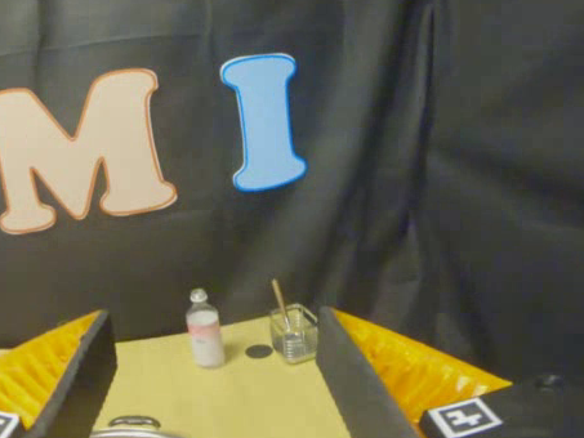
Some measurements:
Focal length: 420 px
1. If I'm looking through this camera, how far away is pixel (544, 314)? Report lengths in metres. Digits only.
0.71
2. is pixel (435, 40) closer than 2 m to the camera
Return a boolean.
true
3. What's the length of the vector from pixel (494, 133) to pixel (26, 199)? Report lengths in metres. Digits only.
0.95
4. Depth estimate for pixel (29, 164), please. Report lengths in metres. Digits only.
0.66
5. what is distance between pixel (544, 314) and pixel (435, 40)
Report lengths in metres. Digits only.
0.73
